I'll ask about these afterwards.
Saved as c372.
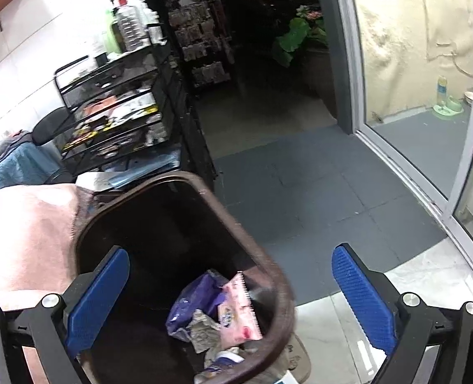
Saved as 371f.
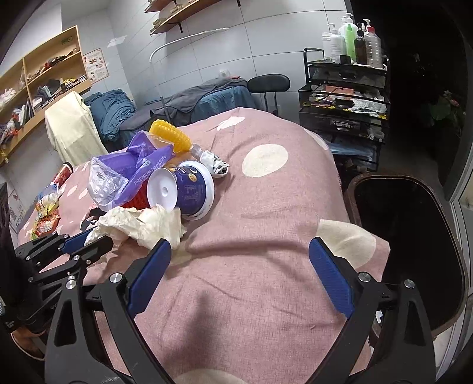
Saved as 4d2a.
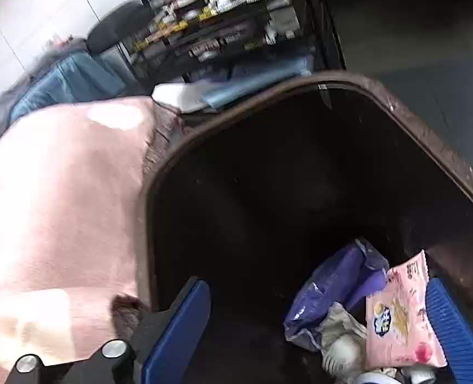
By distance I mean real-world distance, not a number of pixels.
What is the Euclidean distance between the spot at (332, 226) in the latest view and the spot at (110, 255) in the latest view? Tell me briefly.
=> ~253 mm
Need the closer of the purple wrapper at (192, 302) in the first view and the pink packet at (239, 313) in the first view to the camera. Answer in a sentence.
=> The pink packet sits closer.
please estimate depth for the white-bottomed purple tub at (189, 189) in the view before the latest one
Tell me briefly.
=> Maybe 226 mm.
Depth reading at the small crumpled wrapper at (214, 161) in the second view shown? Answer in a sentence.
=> I'd say 260 mm.
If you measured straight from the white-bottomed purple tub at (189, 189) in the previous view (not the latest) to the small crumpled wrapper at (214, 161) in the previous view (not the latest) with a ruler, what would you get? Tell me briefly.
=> roughly 60 mm
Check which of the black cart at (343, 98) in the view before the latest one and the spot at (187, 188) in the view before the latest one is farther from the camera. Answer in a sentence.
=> The black cart at (343, 98) in the view before the latest one, it's more distant.
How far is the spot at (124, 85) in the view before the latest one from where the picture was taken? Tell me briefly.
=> Depth: 2166 mm.
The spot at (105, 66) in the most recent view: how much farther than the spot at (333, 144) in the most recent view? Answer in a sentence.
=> The spot at (105, 66) in the most recent view is farther by 910 mm.
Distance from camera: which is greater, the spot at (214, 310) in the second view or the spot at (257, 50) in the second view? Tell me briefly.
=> Farther: the spot at (257, 50) in the second view
